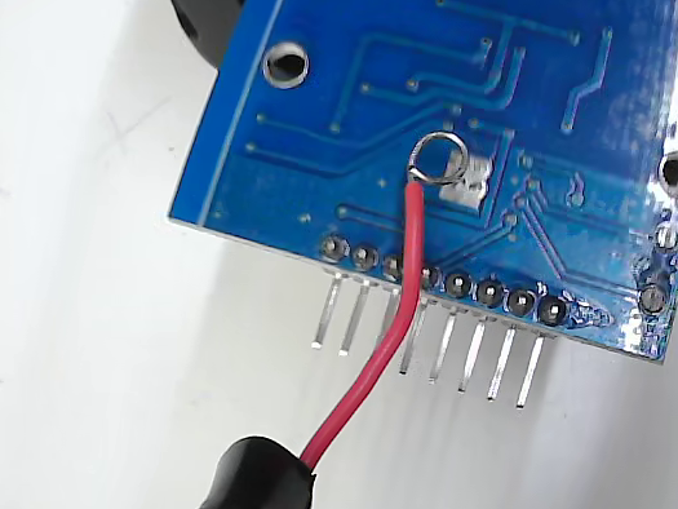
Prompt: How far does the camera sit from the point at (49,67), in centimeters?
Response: 25.8

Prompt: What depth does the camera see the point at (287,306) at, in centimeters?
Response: 23.0

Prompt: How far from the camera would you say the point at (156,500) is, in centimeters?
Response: 22.6

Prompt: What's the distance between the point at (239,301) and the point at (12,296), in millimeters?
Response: 71

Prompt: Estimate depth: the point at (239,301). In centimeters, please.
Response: 23.2

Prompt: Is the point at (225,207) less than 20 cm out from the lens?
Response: Yes.

